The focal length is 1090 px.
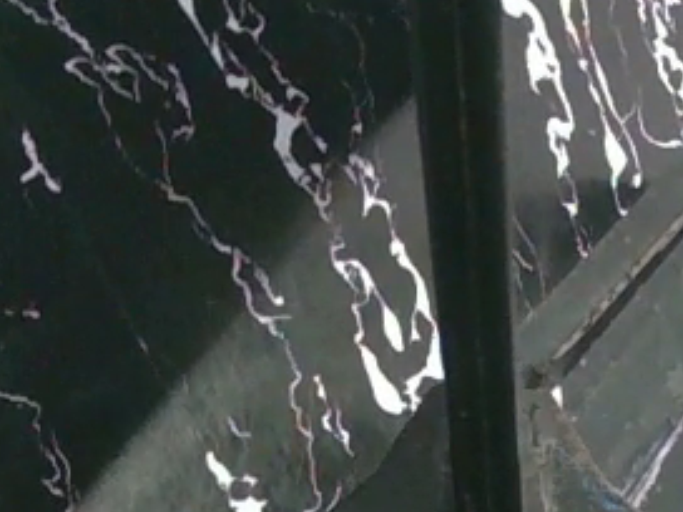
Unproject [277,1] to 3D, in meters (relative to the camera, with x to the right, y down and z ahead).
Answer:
(-0.018, -0.077, 0.336)

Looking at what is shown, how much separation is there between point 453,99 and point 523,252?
350 mm

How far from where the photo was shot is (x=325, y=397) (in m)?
0.331

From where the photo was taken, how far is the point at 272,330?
0.320 meters

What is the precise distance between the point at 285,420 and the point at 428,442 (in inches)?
8.20

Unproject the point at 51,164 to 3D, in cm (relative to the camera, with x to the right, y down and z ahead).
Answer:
(-6.9, -2.2, 27.8)

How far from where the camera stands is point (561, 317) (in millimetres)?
425

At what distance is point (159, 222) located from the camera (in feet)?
0.977

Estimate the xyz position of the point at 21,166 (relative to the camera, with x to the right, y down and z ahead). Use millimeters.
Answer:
(-74, -21, 274)

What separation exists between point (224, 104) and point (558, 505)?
24.0 cm

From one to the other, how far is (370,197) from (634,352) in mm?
168

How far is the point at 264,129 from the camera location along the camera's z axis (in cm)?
32.7

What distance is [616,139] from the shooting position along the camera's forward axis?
1.533 feet

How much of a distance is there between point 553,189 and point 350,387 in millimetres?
139

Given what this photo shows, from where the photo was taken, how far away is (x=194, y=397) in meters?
0.299

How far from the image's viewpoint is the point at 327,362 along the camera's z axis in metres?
0.333

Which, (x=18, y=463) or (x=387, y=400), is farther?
(x=387, y=400)

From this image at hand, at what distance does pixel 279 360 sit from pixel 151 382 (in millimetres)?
43

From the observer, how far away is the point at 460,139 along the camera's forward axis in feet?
0.216
